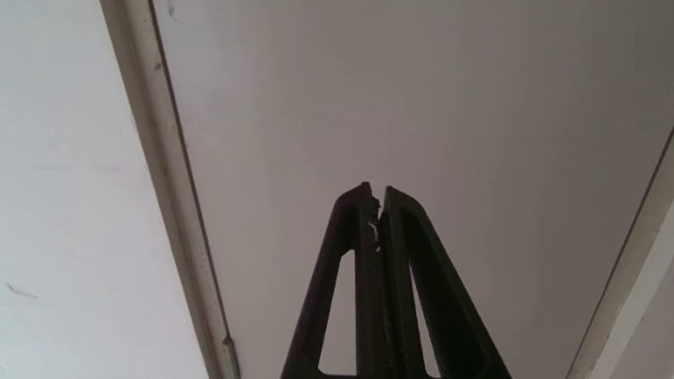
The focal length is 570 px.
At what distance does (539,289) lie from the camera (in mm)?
725

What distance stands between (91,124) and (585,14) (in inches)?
18.64

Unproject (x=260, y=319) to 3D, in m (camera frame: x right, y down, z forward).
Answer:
(-0.106, 0.182, 0.792)

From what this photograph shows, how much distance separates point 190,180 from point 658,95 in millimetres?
488

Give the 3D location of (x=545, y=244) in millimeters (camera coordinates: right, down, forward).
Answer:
(248, 66, 678)

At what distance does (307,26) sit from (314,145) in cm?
12.8

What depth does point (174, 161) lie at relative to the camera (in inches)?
24.85

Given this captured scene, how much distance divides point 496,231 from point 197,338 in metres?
0.426

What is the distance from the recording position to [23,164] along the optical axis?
0.610 m

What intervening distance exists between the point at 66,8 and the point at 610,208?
58.6cm

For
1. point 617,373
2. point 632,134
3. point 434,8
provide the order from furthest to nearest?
1. point 617,373
2. point 632,134
3. point 434,8

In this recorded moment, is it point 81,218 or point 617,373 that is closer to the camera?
point 81,218

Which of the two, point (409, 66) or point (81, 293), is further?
point (81, 293)

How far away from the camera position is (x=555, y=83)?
553mm

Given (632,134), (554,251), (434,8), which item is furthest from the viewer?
(554,251)

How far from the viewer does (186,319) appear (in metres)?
0.754

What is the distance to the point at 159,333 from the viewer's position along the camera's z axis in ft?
2.551

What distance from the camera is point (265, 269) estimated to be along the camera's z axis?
2.388ft

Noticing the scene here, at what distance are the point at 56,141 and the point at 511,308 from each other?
1.913 feet

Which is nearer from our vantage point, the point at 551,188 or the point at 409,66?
the point at 409,66

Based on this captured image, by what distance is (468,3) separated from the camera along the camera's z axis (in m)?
0.512

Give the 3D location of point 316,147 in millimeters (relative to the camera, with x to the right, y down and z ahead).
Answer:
(-21, -43, 611)

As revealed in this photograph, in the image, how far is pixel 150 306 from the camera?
743mm
